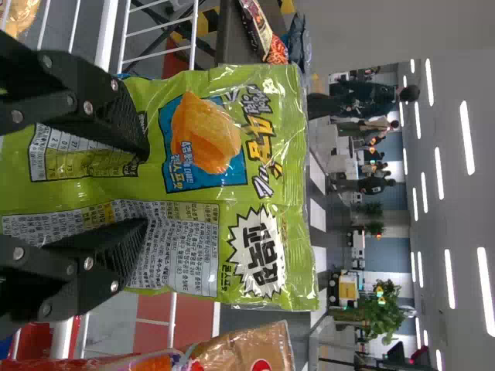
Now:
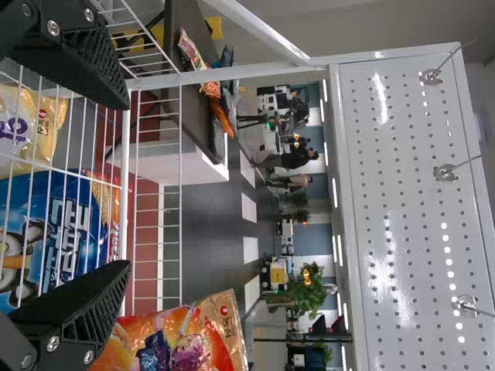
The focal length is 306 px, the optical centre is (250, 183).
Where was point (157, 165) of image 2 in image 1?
hidden
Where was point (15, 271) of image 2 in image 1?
out of view
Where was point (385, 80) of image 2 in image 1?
out of view
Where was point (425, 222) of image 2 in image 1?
out of view
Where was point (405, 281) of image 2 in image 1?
out of view
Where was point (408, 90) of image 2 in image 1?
out of view
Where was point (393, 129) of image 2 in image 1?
out of view
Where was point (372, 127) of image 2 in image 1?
out of view
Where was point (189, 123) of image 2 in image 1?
hidden
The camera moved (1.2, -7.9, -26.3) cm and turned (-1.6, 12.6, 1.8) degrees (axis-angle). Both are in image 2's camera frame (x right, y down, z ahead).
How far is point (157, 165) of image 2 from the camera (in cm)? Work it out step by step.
In image 1: hidden, so can't triangulate
Estimated depth ≈ 200.7 cm
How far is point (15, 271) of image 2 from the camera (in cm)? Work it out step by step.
In image 1: out of view, so can't triangulate
Estimated depth ≈ 40.5 cm
